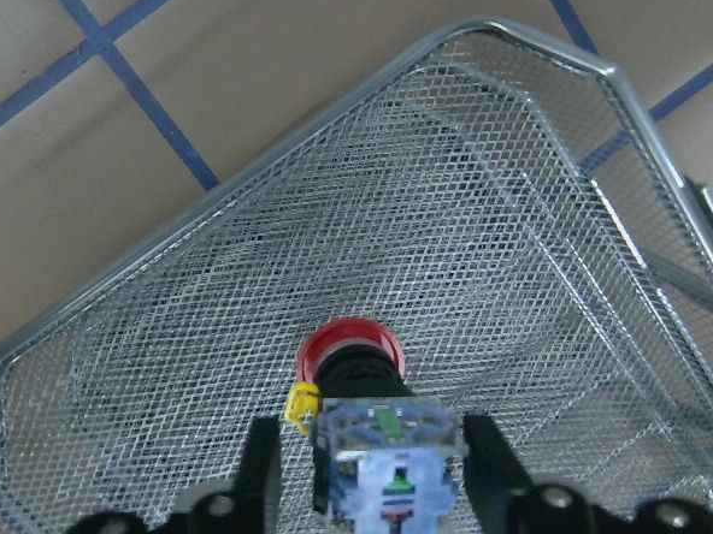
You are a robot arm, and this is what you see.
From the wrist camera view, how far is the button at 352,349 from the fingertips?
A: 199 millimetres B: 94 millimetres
B
